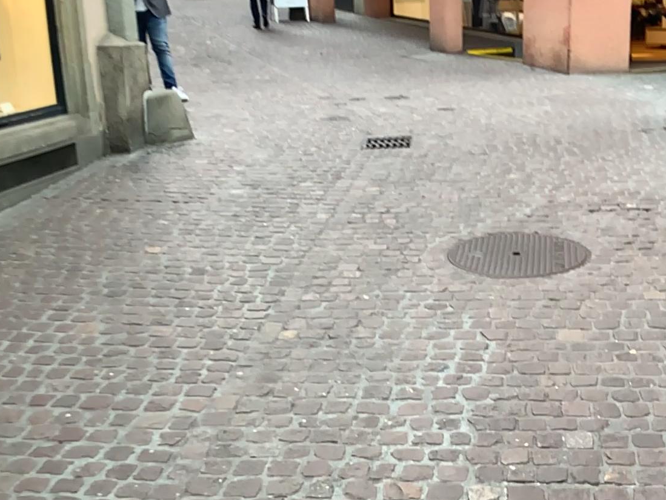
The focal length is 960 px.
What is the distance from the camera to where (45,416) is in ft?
11.1

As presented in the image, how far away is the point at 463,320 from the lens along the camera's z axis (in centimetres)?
396

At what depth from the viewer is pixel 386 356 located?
3.68 metres

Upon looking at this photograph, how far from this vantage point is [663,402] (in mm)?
3110

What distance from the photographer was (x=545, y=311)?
397cm

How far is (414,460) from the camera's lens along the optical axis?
2.92m

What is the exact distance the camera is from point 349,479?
2854 mm

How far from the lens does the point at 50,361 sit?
3811 mm

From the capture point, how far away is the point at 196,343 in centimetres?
392
